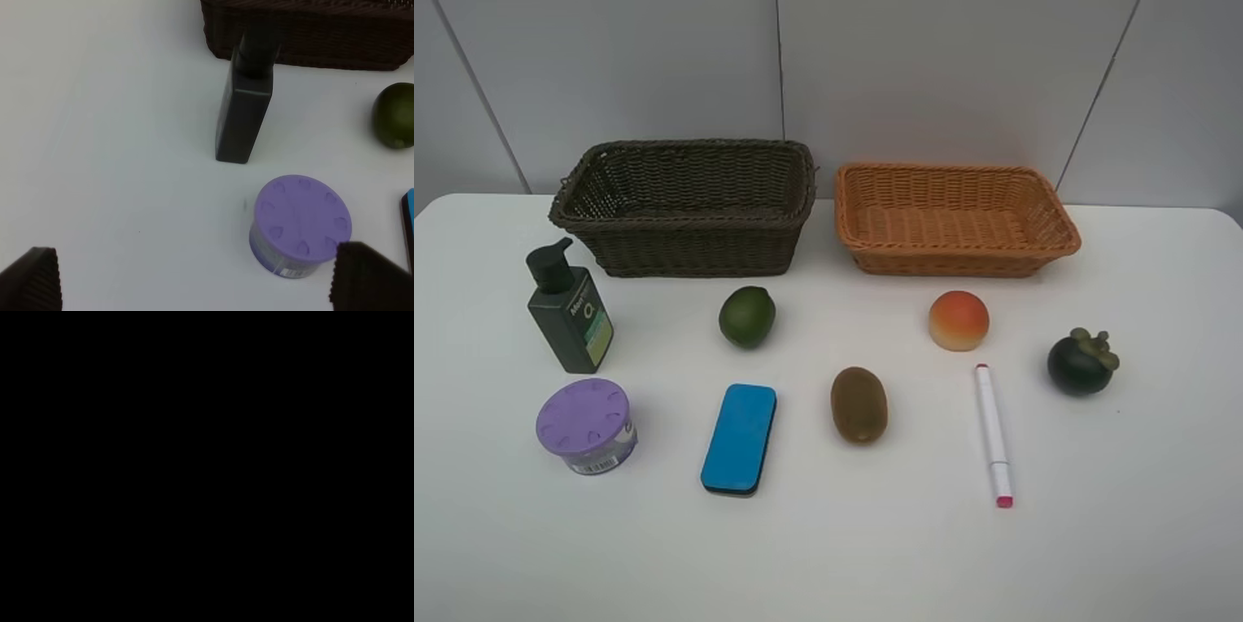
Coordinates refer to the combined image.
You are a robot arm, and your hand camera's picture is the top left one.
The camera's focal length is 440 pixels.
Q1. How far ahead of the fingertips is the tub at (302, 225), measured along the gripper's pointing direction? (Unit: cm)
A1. 19.4 centimetres

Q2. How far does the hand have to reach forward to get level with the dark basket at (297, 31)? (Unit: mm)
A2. 383 millimetres

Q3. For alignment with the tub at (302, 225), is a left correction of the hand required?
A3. no

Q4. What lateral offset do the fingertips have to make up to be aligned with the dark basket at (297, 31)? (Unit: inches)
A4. right 4.7 inches

